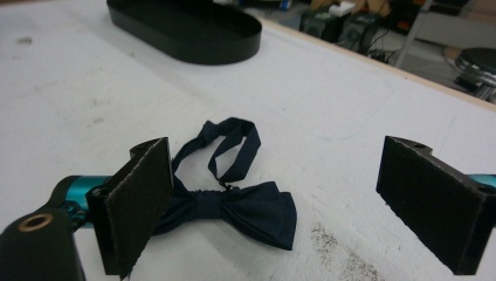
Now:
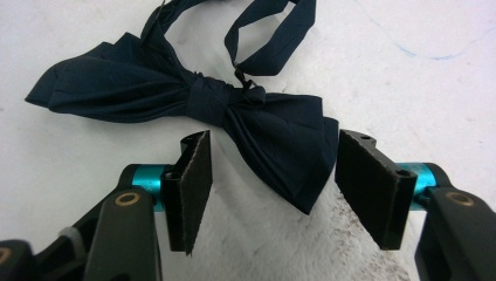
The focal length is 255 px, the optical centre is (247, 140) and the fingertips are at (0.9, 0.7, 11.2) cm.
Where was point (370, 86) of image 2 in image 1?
[311, 162]
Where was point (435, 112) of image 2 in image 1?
[355, 167]
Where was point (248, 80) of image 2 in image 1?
[228, 185]
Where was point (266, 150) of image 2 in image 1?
[253, 220]
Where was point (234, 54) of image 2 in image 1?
[215, 173]
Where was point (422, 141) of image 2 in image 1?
[354, 185]
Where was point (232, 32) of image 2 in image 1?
[212, 162]
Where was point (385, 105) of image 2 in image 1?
[324, 171]
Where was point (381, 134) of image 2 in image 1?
[328, 187]
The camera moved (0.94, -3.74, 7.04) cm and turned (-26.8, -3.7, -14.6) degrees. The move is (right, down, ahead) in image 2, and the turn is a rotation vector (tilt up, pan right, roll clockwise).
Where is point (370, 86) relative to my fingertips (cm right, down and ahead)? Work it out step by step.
Match in image 1: (311, 162)
Lens distortion: small
Without the rotation = (311, 162) rotated by (26.8, 3.7, 14.6) degrees = (341, 58)
Disparity in x = 341 - 370 = -29 px
Pixels from centre = 341 - 247 = 94 px
Depth = (focal length · move right - pixels from centre · move ahead) / disparity = (255 · 0.94 - 94 · 7.04) / (-29) = (239.7 - 661.76) / (-29) = -422.06 / (-29) = 14.6 cm
Right of the camera = (x - centre x) · depth / focal length = (370 - 247) · 14.6 / 255 = 7.0 cm
Down from the camera = (y - centre y) · depth / focal length = (86 - 140) · 14.6 / 255 = -3.1 cm
Offset = (right, down, depth) - fingertips = (7.0, -3.1, 14.6) - (0.9, 0.7, 11.2) = (6.1, -3.8, 3.4) cm
If I closed now, would that point be between the fingertips? no
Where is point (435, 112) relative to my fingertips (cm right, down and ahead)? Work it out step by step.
Match in image 1: (355, 167)
Lens distortion: small
Without the rotation = (355, 167) rotated by (26.8, 3.7, 14.6) degrees = (384, 75)
Disparity in x = 384 - 435 = -51 px
Pixels from centre = 384 - 247 = 137 px
Depth = (focal length · move right - pixels from centre · move ahead) / disparity = (255 · 0.94 - 137 · 7.04) / (-51) = (239.7 - 964.48) / (-51) = -724.78 / (-51) = 14.2 cm
Right of the camera = (x - centre x) · depth / focal length = (435 - 247) · 14.2 / 255 = 10.5 cm
Down from the camera = (y - centre y) · depth / focal length = (112 - 140) · 14.2 / 255 = -1.6 cm
Offset = (right, down, depth) - fingertips = (10.5, -1.6, 14.2) - (0.9, 0.7, 11.2) = (9.6, -2.3, 3.0) cm
If I closed now, would that point be between the fingertips? no
